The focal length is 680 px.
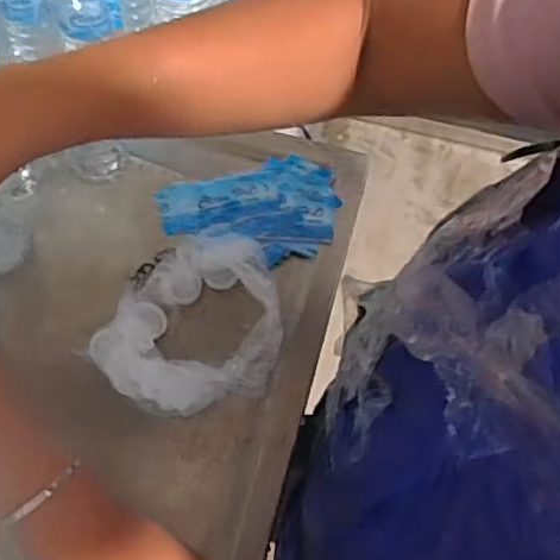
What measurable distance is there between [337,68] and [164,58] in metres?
0.100

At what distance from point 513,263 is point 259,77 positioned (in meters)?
0.189

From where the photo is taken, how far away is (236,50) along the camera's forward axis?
37.4 cm

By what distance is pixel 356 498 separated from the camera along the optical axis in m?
0.348

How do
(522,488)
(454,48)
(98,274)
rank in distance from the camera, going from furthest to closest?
(98,274) > (454,48) > (522,488)

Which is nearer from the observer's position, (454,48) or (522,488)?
(522,488)

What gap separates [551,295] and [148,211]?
0.439 metres

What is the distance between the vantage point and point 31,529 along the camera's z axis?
32.7 cm

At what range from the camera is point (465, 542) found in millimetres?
268

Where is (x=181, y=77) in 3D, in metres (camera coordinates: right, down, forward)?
(-0.054, -0.110, 0.368)

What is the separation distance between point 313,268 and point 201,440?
0.598ft

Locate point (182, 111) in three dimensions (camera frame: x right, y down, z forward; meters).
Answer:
(-0.055, -0.095, 0.379)

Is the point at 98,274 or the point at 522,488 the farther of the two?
the point at 98,274

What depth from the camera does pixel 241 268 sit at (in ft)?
1.874

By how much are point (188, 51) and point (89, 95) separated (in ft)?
0.196

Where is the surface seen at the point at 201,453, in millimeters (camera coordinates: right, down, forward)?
(-62, 136, 522)

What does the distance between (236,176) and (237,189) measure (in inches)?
0.52

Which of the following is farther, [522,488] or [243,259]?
[243,259]

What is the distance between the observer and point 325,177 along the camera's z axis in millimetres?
642

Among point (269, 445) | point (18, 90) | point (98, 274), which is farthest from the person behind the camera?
point (98, 274)

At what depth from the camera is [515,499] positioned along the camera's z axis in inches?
10.19

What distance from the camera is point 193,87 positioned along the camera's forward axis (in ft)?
1.227

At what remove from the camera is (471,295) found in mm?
301
